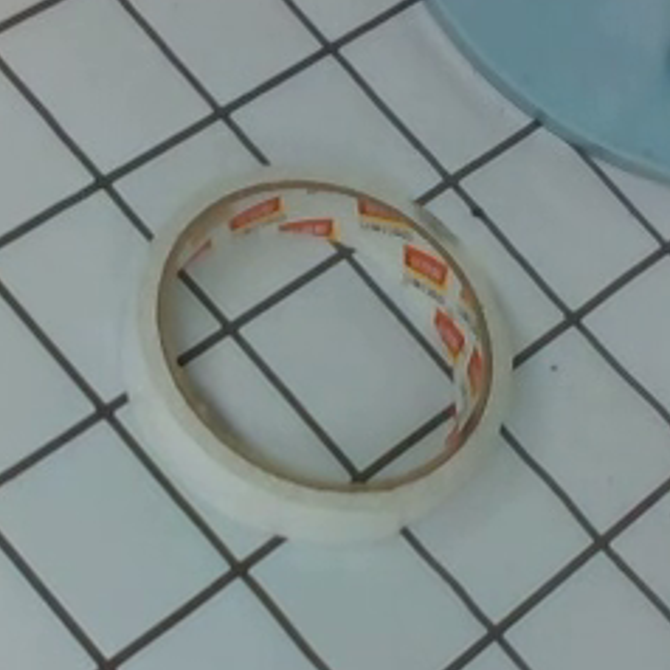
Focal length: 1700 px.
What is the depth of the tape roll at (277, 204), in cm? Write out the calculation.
Real size ~ 9.0 cm
Edges: (132, 309), (502, 410)
Apparent size = sqrt((502 - 132)**2 + (410 - 309)**2) = 384 px
Depth = focal length * real size / apparent size = 1700 * 9.0 / 384 = 39.8 cm
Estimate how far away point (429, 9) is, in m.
0.468
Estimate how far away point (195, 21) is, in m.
0.445
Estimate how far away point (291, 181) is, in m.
0.417
